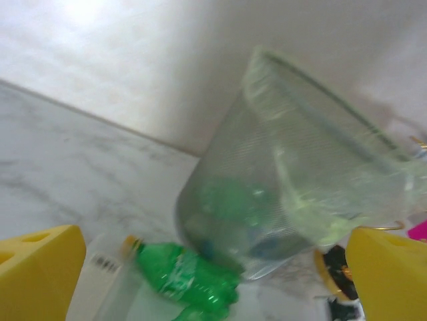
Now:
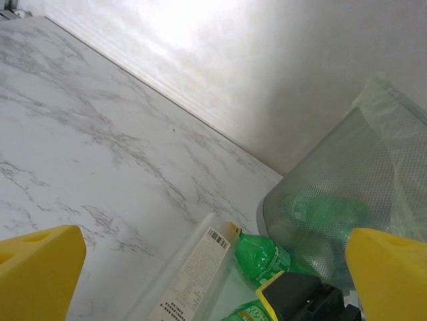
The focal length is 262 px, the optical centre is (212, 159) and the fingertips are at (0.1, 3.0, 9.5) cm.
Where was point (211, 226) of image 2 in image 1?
[97, 250]
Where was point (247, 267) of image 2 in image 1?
[151, 279]
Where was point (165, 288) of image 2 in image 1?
out of view
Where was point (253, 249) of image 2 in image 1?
[155, 259]
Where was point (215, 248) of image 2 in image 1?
[99, 276]
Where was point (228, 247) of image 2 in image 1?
[119, 269]
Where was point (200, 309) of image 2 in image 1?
out of view
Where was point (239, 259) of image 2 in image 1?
[145, 271]
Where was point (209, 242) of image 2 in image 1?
[90, 272]
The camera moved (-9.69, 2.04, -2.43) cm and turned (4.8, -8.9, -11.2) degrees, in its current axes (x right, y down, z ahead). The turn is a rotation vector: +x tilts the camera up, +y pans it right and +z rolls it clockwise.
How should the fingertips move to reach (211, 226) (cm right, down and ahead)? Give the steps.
Match in image 1: (97, 250)
Lens distortion: small
With the camera's turn undone = (97, 250) rotated by (-4.8, 8.9, 11.2) degrees = (123, 249)
Shift in x = 123 - 211 = -88 px
Pixels from centre = 123 - 212 = -89 px
Depth = (focal length * move right - pixels from centre * move ahead) / shift = (262 * (-9.69) - (-89) * (-2.43)) / (-88) = (-2538.78 - 216.27) / (-88) = -2755.05 / (-88) = 31.3 cm
Right of the camera = (x - centre x) * depth / focal length = (211 - 212) * 31.3 / 262 = -0.1 cm
Down from the camera = (y - centre y) * depth / focal length = (226 - 159) * 31.3 / 262 = 8.0 cm
Offset = (right, down, depth) - fingertips = (-0.1, 8.0, 31.3) - (0.1, 3.0, 9.5) = (-0.2, 5.0, 21.8) cm
Is that point where the fingertips would close? no
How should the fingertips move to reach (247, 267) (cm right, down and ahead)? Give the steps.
Match in image 1: (151, 279)
Lens distortion: small
With the camera's turn undone = (151, 279) rotated by (-4.8, 8.9, 11.2) degrees = (167, 292)
Shift in x = 167 - 247 = -80 px
Pixels from centre = 167 - 212 = -45 px
Depth = (focal length * move right - pixels from centre * move ahead) / shift = (262 * (-9.69) - (-45) * (-2.43)) / (-80) = (-2538.78 - 109.35) / (-80) = -2648.13 / (-80) = 33.1 cm
Right of the camera = (x - centre x) * depth / focal length = (247 - 212) * 33.1 / 262 = 4.4 cm
Down from the camera = (y - centre y) * depth / focal length = (267 - 159) * 33.1 / 262 = 13.6 cm
Offset = (right, down, depth) - fingertips = (4.4, 13.6, 33.1) - (0.1, 3.0, 9.5) = (4.3, 10.6, 23.6) cm
Is that point where the fingertips would close? no
